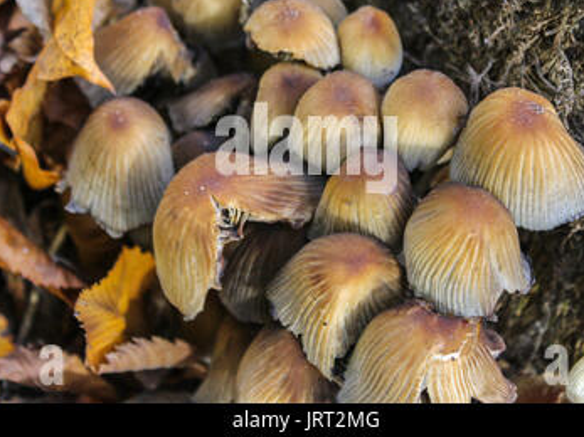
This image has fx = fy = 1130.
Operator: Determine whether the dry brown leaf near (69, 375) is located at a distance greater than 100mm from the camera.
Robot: Yes.
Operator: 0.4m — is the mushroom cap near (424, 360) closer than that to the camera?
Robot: Yes.
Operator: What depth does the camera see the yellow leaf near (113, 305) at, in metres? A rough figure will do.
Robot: I'd estimate 0.24m.
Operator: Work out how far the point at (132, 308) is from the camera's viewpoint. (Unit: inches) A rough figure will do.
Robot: It's 9in away.
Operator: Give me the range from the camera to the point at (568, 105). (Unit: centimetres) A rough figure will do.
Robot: About 22cm from the camera.
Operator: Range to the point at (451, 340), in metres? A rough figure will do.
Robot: The camera is 0.20m from the point at (451, 340).
